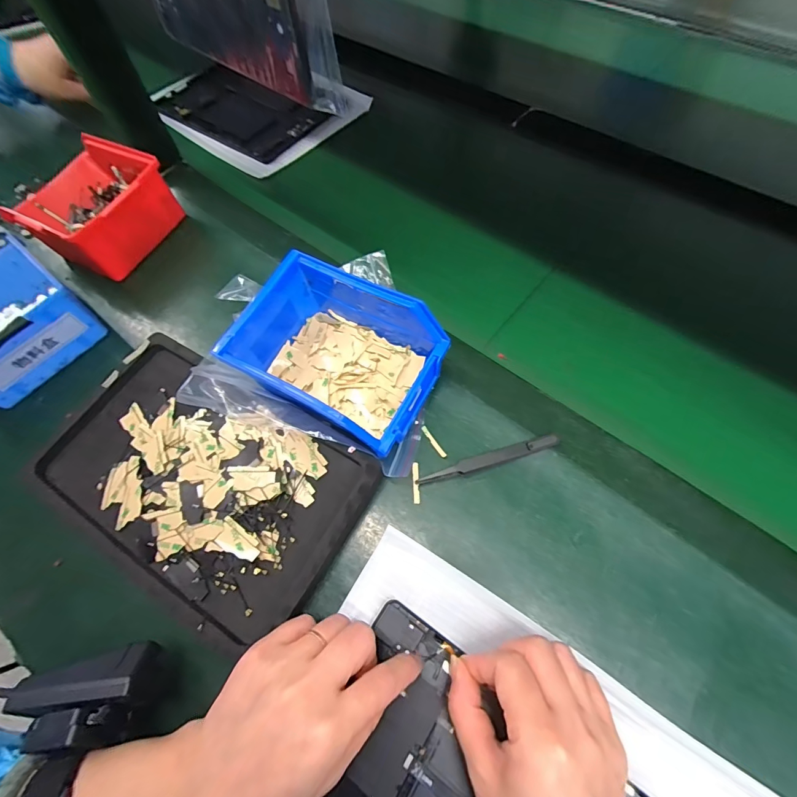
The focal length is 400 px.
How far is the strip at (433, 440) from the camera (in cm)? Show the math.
Edges: (421, 426), (446, 458)
True span ≈ 3.2 cm
Apparent span = √((446 - 421)² + (458 - 426)²) = 41 px
Distance = focal length × true span / apparent span = 400 × 3.2 / 41 = 31.2 cm
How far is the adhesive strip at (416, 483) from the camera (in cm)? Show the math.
Edges: (415, 462), (416, 504)
True span ≈ 3.3 cm
Apparent span = √((416 - 415)² + (504 - 462)²) = 42 px
Distance = focal length × true span / apparent span = 400 × 3.3 / 42 = 31.4 cm
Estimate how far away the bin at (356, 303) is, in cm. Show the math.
Edges: (257, 293), (427, 398)
True span ≈ 15.9 cm
Apparent span = √((427 - 257)² + (398 - 293)²) = 200 px
Distance = focal length × true span / apparent span = 400 × 15.9 / 200 = 31.8 cm
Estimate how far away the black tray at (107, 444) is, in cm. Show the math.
Edges: (95, 395), (324, 574)
True span ≈ 22.4 cm
Apparent span = √((324 - 95)² + (574 - 395)²) = 291 px
Distance = focal length × true span / apparent span = 400 × 22.4 / 291 = 30.8 cm
